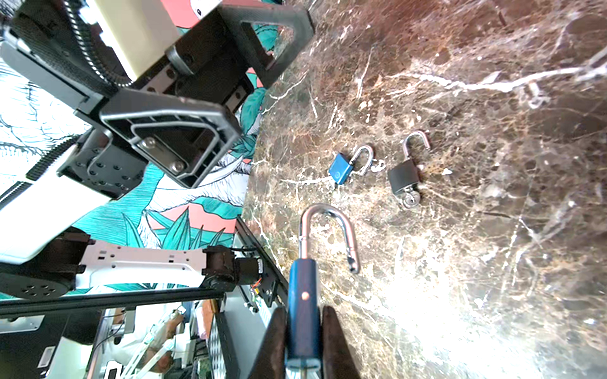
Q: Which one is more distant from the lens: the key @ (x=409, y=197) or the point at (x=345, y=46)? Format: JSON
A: {"estimate": "point at (x=345, y=46)"}
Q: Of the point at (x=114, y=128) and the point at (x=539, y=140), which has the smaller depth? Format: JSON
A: {"estimate": "point at (x=114, y=128)"}
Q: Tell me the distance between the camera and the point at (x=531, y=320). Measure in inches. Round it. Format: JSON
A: {"estimate_in": 6}
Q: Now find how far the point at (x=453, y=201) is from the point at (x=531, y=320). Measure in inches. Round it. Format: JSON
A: {"estimate_in": 4}
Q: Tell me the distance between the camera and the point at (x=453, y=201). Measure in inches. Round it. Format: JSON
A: {"estimate_in": 8}
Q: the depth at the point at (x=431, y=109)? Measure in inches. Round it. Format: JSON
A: {"estimate_in": 9}
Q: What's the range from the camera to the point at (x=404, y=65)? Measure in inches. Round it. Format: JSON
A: {"estimate_in": 11}
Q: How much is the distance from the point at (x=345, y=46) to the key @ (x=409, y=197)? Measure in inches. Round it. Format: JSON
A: {"estimate_in": 12}
